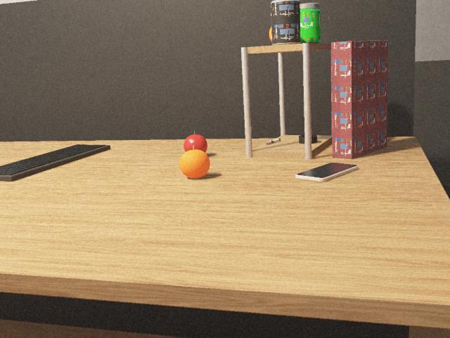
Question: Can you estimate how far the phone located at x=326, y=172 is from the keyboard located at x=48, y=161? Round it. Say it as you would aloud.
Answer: Seventy-four centimetres

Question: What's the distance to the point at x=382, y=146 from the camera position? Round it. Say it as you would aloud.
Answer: One hundred thirty-seven centimetres

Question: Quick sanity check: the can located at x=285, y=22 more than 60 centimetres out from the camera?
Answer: Yes

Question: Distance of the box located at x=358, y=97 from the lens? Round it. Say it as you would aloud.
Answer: One hundred twenty-five centimetres

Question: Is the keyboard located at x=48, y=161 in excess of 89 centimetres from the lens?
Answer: Yes

